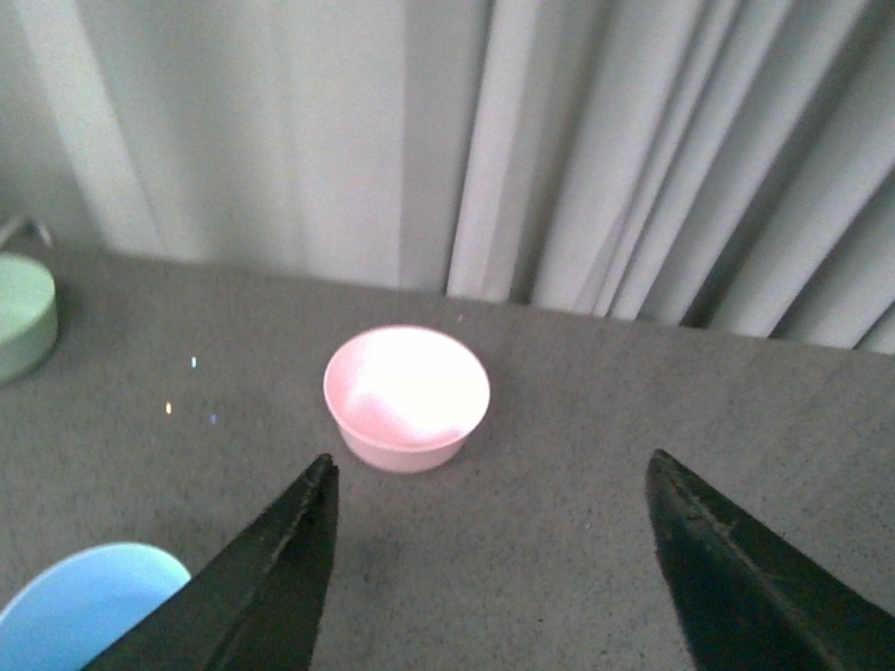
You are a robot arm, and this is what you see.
Input: Which side of the frame, right or left, holds the cup?
A. right B. left
Output: B
Input: Would tapping the cup from the right move it closer to the middle of the image?
A. no B. yes
Output: A
